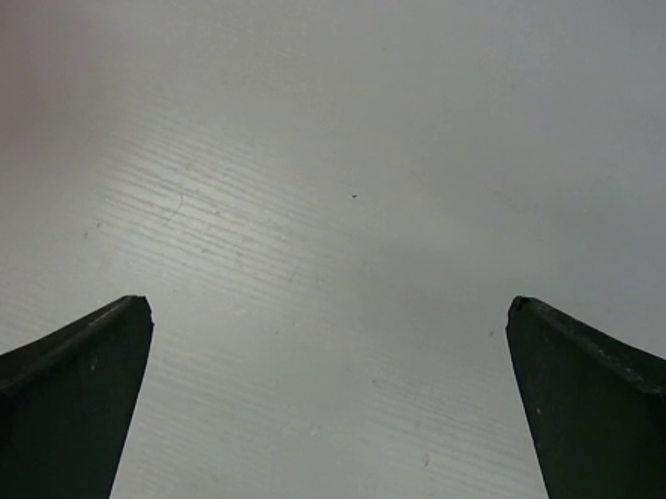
camera to the surface at (295, 458) distance pls
Report lengths in cm. Format: JSON
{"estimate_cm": 26.9}
Tell me which of the surface at (255, 472) and the surface at (178, 99) is more distant from the lens. Format: JSON
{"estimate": "surface at (178, 99)"}
How far apart are the surface at (255, 472) and the surface at (91, 276) in real space, point to point (cm)? Format: JSON
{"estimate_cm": 11.9}
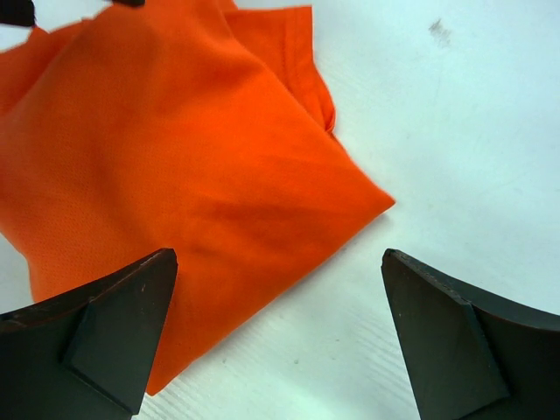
camera to the surface at (454, 63) distance pls
Report lengths in cm. Format: JSON
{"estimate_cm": 24.0}
Tell me which of the surface at (181, 391) and the surface at (521, 184) is more distant from the lens. Format: JSON
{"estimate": "surface at (521, 184)"}
How far apart are the surface at (177, 122) and the surface at (146, 136) in real space, point to point (cm)? Format: JSON
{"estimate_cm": 1.7}
